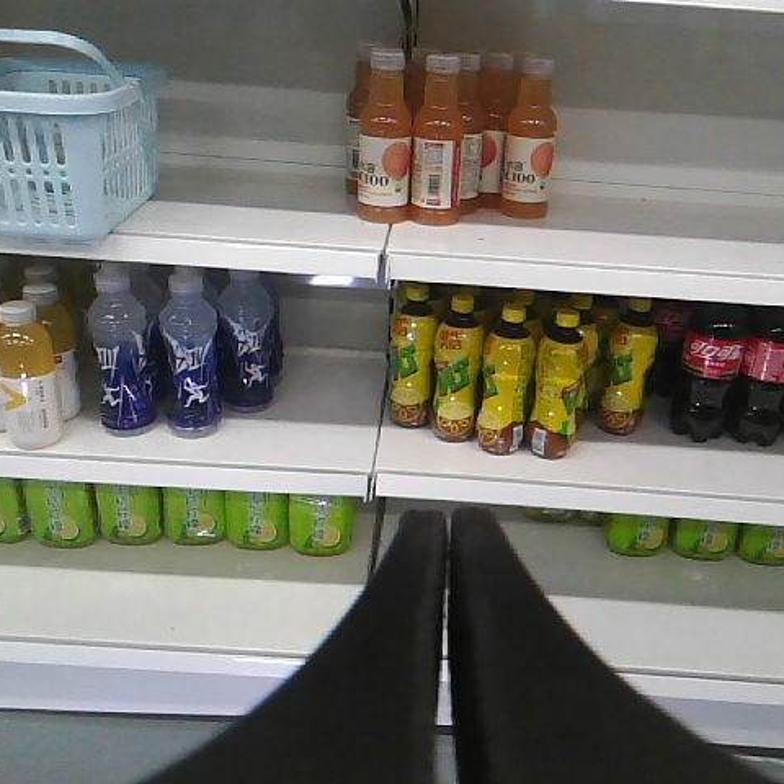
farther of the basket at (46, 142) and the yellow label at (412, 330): the yellow label
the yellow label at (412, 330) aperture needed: 6 cm
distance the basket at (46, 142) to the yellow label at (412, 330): 49 cm
